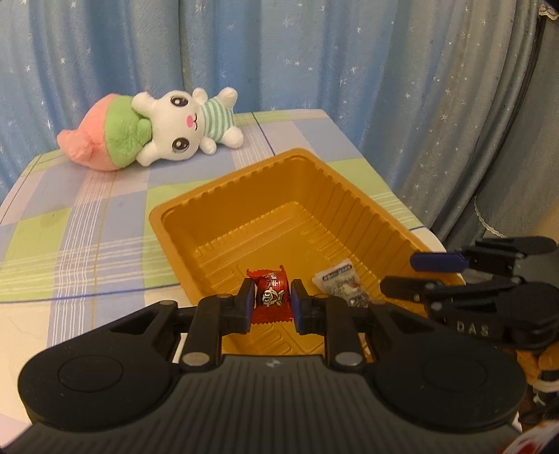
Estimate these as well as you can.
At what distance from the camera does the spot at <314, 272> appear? around 11.3 in
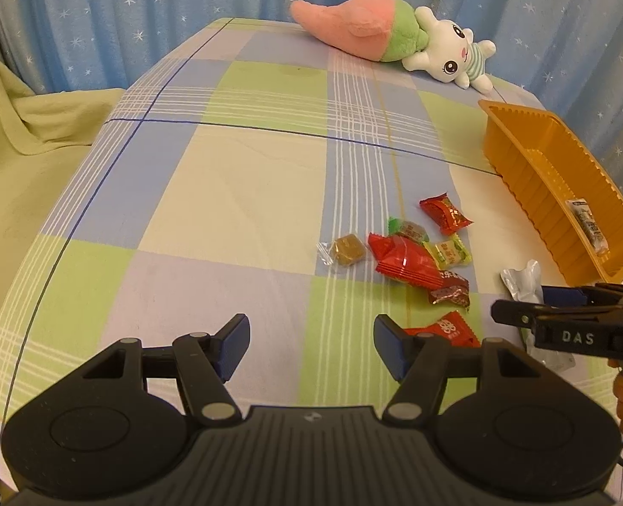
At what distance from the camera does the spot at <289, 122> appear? around 13.5 in
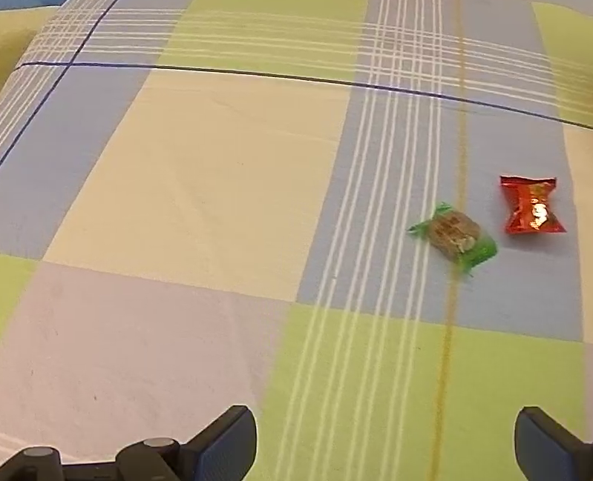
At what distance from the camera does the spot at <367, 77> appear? around 14.8 in
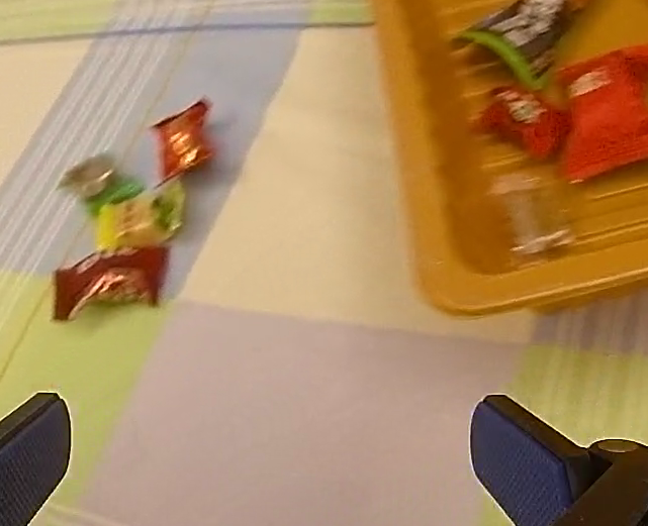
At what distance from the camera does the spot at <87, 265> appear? around 12.8 in
